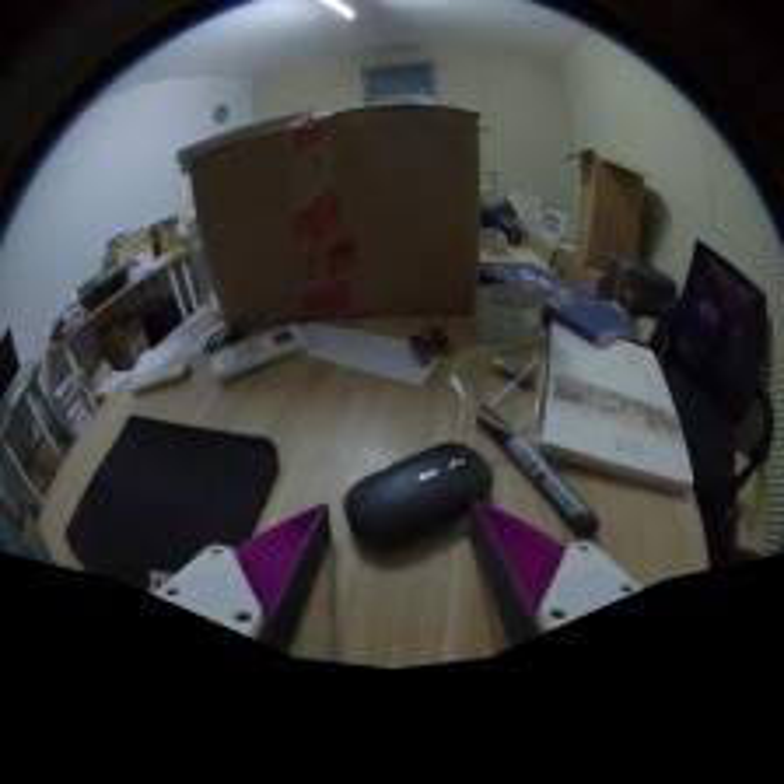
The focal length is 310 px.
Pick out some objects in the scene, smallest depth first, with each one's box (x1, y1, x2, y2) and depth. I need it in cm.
1. black computer mouse: [343, 441, 494, 546]; 17.5 cm
2. black marker pen: [476, 406, 598, 539]; 17.7 cm
3. white book: [539, 322, 693, 490]; 24.2 cm
4. cardboard box: [186, 105, 480, 329]; 34.0 cm
5. white power strip: [210, 326, 308, 382]; 34.5 cm
6. blue book: [480, 262, 640, 346]; 36.4 cm
7. white paper sheet: [304, 322, 438, 385]; 37.0 cm
8. white paper sheet: [133, 326, 220, 378]; 44.1 cm
9. cardboard box: [553, 242, 602, 294]; 187.4 cm

